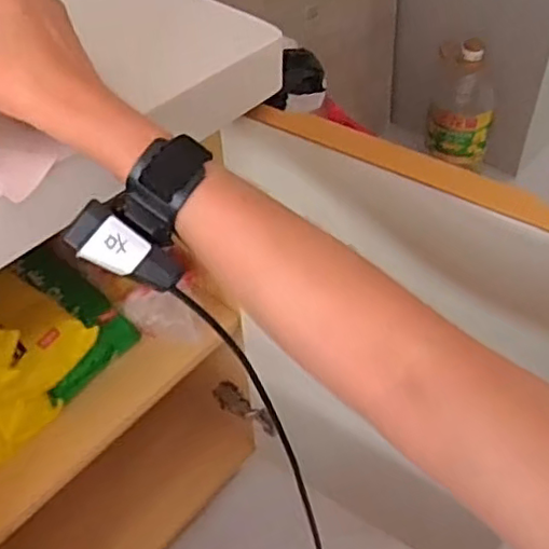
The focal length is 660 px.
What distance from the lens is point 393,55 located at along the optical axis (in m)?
1.639

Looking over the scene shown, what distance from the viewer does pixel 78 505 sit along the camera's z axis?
101.1cm

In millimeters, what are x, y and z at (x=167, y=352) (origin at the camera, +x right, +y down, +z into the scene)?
(-115, 83, 742)

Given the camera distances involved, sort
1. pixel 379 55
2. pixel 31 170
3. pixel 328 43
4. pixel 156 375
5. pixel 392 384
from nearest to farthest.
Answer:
pixel 392 384 → pixel 31 170 → pixel 156 375 → pixel 328 43 → pixel 379 55

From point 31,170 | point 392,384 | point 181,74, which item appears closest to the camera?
point 392,384

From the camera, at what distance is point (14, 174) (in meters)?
0.396

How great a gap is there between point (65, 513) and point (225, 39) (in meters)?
0.762

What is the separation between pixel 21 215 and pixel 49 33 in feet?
0.357

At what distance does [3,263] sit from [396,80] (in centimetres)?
146.5

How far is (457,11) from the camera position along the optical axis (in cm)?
147.1

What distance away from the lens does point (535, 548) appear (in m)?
0.292

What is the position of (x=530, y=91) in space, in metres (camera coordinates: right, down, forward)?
(0.582, -0.416, 1.423)

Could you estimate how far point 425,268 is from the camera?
0.548 metres

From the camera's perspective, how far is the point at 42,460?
69.3 cm

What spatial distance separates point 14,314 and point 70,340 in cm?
7.6

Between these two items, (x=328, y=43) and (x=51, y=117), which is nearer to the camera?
(x=51, y=117)

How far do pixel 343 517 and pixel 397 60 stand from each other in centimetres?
115.9

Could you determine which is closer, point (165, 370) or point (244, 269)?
point (244, 269)

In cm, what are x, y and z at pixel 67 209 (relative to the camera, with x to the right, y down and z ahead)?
(-12.7, -4.1, 41.6)

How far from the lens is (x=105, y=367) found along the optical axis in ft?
2.420

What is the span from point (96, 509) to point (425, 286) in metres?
0.688

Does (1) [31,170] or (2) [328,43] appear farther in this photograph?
(2) [328,43]

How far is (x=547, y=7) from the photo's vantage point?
1.270m
